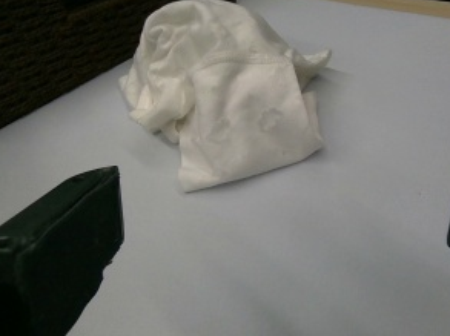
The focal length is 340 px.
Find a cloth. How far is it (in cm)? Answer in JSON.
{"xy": [226, 89], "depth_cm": 22.2}
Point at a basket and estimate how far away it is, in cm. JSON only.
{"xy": [42, 37], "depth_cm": 32.7}
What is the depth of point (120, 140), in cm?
29.3
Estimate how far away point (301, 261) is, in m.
0.188
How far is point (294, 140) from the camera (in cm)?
23.8
